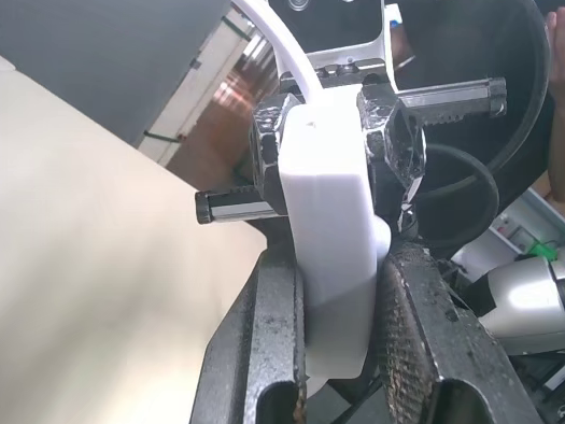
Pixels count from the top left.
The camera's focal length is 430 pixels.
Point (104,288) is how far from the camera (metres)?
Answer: 0.326 m
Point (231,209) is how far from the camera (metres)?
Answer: 0.157 m
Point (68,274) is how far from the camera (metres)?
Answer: 0.314 m
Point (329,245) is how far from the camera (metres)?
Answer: 0.074 m
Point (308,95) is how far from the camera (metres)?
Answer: 0.083 m
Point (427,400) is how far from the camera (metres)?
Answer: 0.060 m
